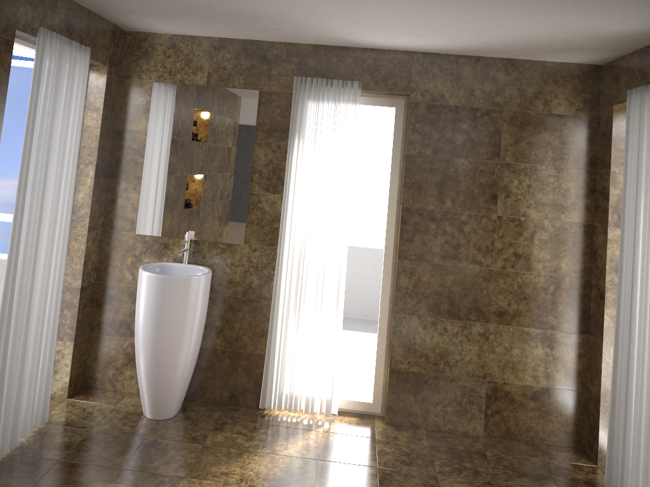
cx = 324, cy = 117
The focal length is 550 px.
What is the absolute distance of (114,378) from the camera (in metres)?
3.75

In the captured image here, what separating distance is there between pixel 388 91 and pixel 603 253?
1709 millimetres

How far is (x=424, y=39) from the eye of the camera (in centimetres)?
345

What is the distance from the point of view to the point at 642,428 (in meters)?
2.77

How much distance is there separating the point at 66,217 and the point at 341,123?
1.82 m

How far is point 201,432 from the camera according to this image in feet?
10.8

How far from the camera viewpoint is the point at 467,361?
3.60 metres

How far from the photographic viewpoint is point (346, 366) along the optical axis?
15.3 ft

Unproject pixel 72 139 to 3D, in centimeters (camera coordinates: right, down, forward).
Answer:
(-151, 13, 329)

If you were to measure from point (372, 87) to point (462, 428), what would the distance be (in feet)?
7.58

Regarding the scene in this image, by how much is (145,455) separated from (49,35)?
235 cm

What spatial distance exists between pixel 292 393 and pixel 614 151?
8.53ft

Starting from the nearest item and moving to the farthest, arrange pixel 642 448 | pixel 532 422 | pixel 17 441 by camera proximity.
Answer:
pixel 642 448 < pixel 17 441 < pixel 532 422

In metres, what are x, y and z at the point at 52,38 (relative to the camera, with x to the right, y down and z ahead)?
(-1.49, -0.43, 3.00)

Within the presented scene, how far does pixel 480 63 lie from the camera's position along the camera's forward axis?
12.4 feet

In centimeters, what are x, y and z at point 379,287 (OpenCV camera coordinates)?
(62, 192, 619)

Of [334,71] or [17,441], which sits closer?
[17,441]

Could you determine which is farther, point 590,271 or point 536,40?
point 590,271

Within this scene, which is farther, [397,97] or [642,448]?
[397,97]

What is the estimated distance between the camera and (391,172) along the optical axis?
3.85 meters

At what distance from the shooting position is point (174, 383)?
3.38 meters

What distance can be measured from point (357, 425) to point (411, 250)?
117 centimetres

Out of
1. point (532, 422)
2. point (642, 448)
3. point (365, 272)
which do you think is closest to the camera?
point (642, 448)
